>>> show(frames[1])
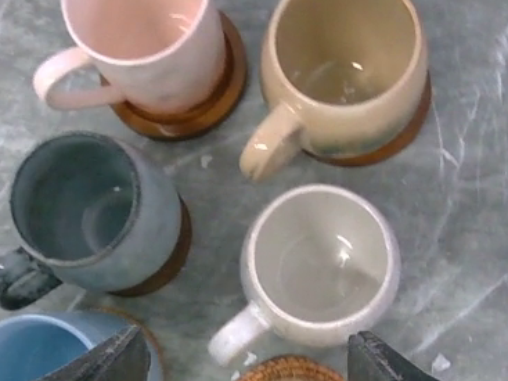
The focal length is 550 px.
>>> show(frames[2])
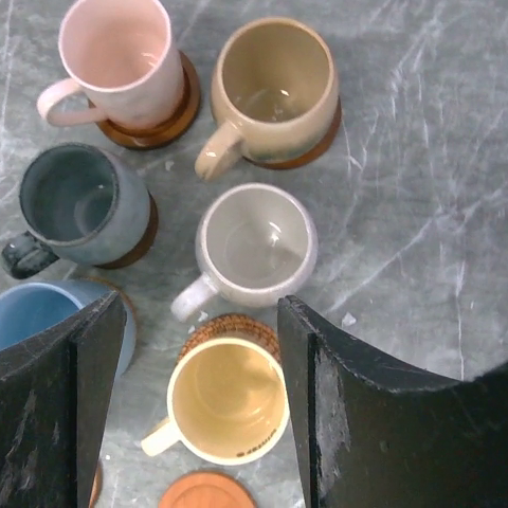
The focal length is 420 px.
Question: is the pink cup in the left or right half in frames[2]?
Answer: Left.

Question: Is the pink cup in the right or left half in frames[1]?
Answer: Left.

